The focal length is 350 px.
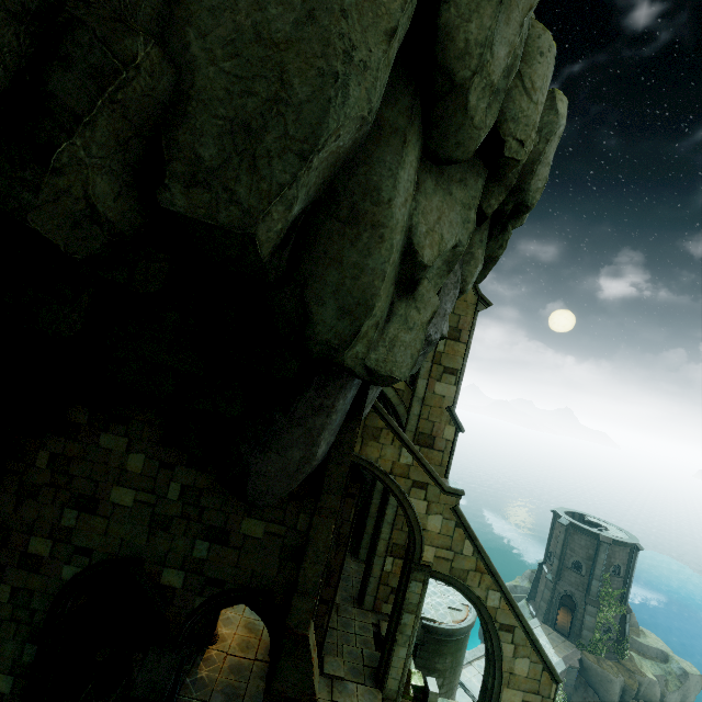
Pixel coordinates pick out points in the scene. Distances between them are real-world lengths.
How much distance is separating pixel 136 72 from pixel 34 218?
6.56ft

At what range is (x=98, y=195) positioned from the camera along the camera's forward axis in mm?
4391

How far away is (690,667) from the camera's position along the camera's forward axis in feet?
104

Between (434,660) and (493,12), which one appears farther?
(434,660)

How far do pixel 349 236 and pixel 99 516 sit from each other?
28.9 feet

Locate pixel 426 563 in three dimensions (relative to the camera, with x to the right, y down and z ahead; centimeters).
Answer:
(269, 759, 1255)

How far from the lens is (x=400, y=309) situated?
738 cm

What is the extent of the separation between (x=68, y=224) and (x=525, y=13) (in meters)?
8.02

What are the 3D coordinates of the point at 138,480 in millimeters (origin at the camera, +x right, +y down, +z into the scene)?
(-5154, 3156, 8523)

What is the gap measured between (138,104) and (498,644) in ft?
57.9

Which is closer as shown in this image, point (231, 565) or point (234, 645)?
point (231, 565)

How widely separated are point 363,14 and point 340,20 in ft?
1.28

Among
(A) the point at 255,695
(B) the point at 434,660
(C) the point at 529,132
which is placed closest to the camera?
(C) the point at 529,132

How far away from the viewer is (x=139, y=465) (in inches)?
336

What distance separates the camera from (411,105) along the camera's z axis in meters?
6.29

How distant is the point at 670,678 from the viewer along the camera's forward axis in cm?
3108

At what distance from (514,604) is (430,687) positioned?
4436 millimetres

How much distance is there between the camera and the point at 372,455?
12625mm

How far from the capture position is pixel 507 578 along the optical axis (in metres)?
71.1

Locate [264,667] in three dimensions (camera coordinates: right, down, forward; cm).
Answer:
(-300, 1102, 1223)

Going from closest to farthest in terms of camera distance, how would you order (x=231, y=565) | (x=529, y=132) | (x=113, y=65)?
(x=113, y=65)
(x=529, y=132)
(x=231, y=565)

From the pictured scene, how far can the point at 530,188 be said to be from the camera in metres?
9.88

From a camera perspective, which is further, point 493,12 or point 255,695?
point 255,695
